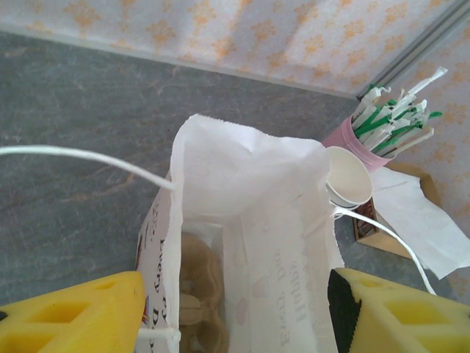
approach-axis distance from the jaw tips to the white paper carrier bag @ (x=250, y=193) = 188 mm
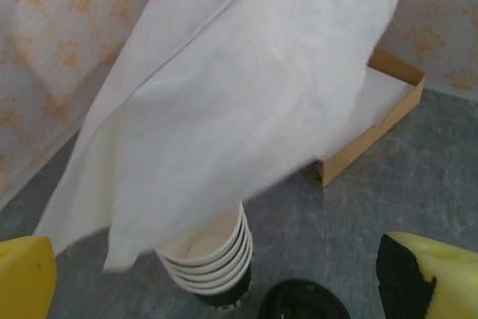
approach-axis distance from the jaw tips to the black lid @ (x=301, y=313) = 187 mm
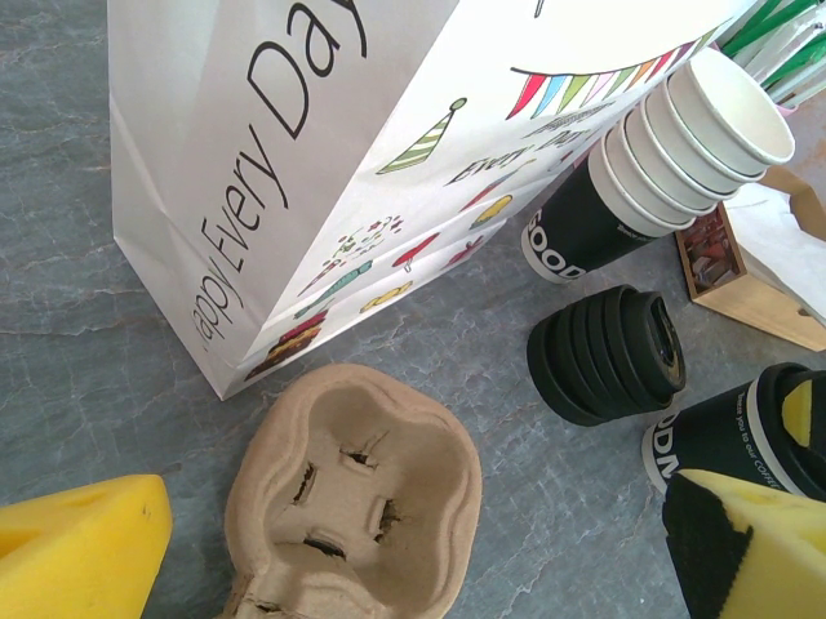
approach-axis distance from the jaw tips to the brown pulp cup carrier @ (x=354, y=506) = 116 mm
